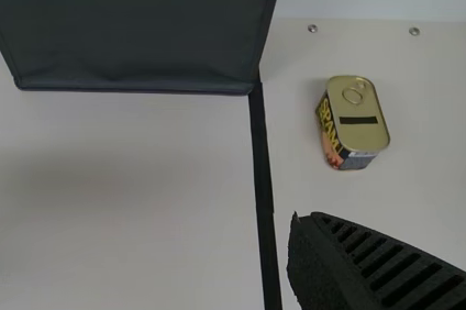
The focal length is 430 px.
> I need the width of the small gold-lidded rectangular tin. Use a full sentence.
In reality, the small gold-lidded rectangular tin is 2.6 inches wide.
